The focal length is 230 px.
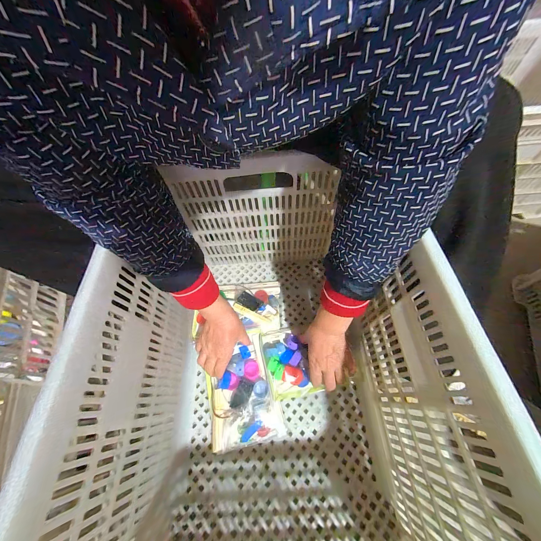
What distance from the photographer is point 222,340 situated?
1.408ft

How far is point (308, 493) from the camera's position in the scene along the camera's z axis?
0.395 m

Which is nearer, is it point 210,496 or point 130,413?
point 130,413

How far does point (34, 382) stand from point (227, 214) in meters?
0.385

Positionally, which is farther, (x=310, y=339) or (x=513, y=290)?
(x=513, y=290)

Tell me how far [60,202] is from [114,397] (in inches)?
9.00

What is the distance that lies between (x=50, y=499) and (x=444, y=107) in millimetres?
458

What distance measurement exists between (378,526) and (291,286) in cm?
45.1

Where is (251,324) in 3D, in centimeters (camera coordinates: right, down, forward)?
(-4.4, 12.5, 52.8)

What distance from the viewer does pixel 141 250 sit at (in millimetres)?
283

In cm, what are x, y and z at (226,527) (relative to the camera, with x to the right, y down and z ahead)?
(-7.4, 42.8, 38.0)

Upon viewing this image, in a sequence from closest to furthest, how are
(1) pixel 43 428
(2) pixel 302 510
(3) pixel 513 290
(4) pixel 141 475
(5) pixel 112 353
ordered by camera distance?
(1) pixel 43 428 < (5) pixel 112 353 < (4) pixel 141 475 < (2) pixel 302 510 < (3) pixel 513 290

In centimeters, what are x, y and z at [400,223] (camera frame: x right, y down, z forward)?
(13.6, -4.9, 23.9)

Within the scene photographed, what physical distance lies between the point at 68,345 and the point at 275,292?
399 millimetres

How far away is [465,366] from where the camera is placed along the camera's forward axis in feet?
0.739

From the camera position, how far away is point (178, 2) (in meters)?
0.123

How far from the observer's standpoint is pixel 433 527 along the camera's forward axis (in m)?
0.287

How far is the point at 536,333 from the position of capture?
474mm

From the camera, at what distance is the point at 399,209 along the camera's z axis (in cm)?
23.1

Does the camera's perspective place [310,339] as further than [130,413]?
Yes

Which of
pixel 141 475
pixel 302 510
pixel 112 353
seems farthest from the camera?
pixel 302 510

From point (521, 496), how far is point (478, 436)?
0.137 ft

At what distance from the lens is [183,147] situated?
195mm
